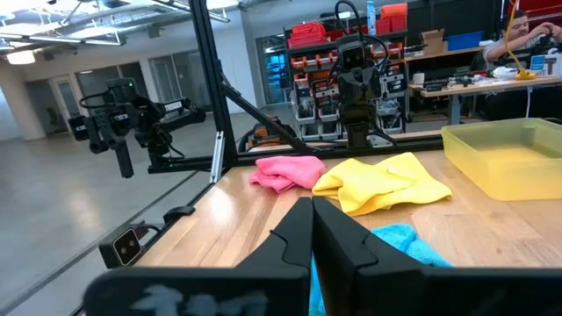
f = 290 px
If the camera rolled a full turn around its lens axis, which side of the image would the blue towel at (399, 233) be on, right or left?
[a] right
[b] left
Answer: [a]
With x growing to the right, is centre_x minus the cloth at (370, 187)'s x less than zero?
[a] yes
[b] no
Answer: [a]
